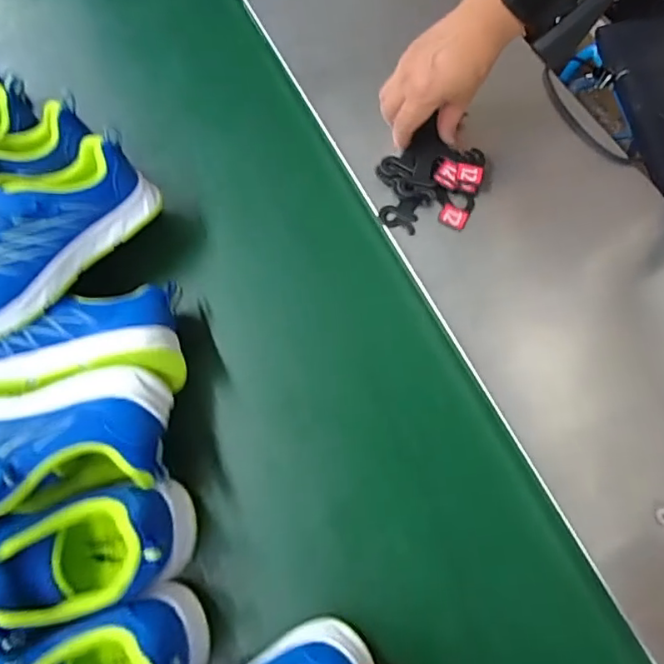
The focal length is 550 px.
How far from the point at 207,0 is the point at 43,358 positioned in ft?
1.530

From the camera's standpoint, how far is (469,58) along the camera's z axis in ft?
1.303

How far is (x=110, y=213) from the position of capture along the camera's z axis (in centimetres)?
44.9

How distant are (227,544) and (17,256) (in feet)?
0.849

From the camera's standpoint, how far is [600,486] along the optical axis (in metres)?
0.550

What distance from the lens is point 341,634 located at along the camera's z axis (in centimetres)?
40.8

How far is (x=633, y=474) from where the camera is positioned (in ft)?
1.749

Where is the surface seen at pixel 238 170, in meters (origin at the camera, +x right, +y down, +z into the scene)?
(-0.089, -0.162, 0.527)

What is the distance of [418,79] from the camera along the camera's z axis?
0.409 metres

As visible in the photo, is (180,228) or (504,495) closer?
(504,495)

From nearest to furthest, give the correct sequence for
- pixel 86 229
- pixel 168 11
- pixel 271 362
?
pixel 86 229 → pixel 271 362 → pixel 168 11

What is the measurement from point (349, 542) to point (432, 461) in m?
0.086

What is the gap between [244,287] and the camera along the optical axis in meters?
0.510

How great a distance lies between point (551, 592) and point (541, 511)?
0.052 metres

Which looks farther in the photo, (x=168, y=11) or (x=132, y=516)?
(x=168, y=11)

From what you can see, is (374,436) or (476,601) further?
(374,436)

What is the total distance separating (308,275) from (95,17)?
41.5cm

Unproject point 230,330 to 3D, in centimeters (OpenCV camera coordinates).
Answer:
(-8.5, -0.8, 50.2)

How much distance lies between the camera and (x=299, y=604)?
0.433 metres

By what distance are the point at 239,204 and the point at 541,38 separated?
12.09 inches

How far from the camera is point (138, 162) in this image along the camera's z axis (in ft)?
1.733

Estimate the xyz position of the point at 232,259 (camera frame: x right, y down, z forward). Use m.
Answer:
(-0.089, -0.072, 0.514)

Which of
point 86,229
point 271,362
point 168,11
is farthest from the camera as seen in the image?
point 168,11
